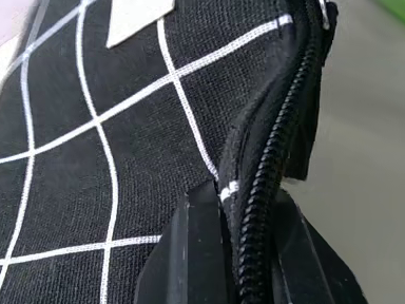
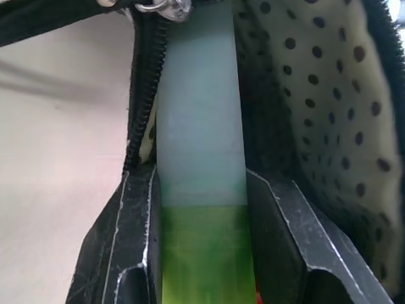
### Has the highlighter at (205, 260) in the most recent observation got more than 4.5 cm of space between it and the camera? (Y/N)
Y.

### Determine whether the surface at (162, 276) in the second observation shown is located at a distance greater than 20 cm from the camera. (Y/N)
N.

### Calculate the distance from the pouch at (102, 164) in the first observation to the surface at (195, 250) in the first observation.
The distance is about 7.8 cm.

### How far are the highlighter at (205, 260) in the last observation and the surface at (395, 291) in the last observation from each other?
Just about 4.1 cm.

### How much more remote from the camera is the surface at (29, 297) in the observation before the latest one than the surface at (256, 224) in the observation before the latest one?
I'd say 6.0 cm.

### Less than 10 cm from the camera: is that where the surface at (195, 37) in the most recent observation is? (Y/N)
Y.

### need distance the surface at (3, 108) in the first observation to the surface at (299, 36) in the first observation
Around 14.9 cm, point to point.

